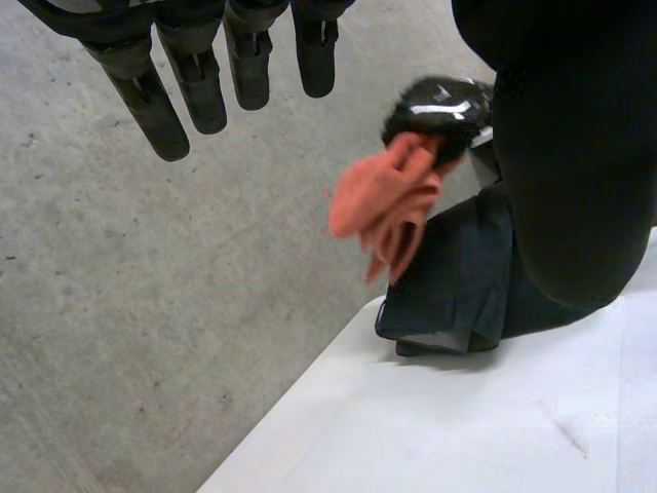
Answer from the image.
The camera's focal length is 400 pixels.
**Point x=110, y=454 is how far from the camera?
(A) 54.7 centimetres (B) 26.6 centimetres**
A

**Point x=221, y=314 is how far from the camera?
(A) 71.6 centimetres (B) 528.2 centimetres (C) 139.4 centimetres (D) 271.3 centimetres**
A

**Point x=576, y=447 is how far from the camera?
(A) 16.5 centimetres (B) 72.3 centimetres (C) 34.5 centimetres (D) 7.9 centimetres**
C

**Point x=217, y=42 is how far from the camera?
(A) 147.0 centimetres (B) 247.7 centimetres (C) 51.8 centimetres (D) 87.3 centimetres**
D

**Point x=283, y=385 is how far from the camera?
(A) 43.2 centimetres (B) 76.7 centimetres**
B

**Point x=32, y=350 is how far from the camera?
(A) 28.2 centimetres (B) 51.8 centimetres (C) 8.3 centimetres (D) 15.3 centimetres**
B

